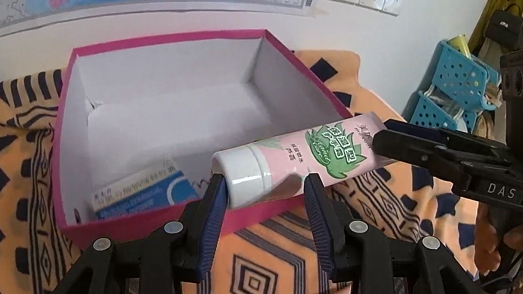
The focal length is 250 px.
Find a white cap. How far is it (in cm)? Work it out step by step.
Pixel: (249, 181)
Endpoints: (232, 148), (253, 203)
Span in the image = sqrt((253 - 232)^2 + (203 - 148)^2) = 59 px
Actual span ≈ 3.0 cm
Distance = focal length * actual span / span in the image = 250 * 3.0 / 59 = 12.7 cm
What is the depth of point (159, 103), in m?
0.351
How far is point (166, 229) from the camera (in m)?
0.072
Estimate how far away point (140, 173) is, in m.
0.233
